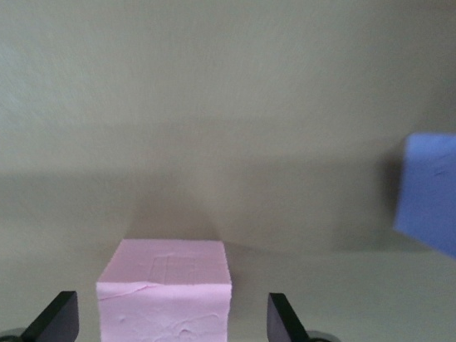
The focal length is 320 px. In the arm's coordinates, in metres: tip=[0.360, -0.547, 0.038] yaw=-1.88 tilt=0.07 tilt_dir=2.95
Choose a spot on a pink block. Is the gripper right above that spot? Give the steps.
Pink block: pixel (165, 315)
Going straight down, the gripper lands at: (172, 311)
Gap right in the picture ≈ -0.002 m
Gap up in the picture ≈ 0.009 m
Picture right, in the arm's axes = (cos(yaw), sin(yaw)) = (cos(-1.88), sin(-1.88)) = (-0.304, -0.953)
Picture up, in the arm's axes = (-sin(yaw), cos(yaw)) = (0.953, -0.304)
Move = gap right × picture right + gap up × picture up = -0.002 × (-0.304, -0.953) + 0.009 × (0.953, -0.304) = (0.009, -0.001) m
Goal = tip + move = (0.360, -0.547) + (0.009, -0.001) = (0.369, -0.548) m
Distance to move = √(0.009² + (-0.001)²) = 0.009 m
Lined up (within 0.02 m)? 0.009 < 0.02, so yes
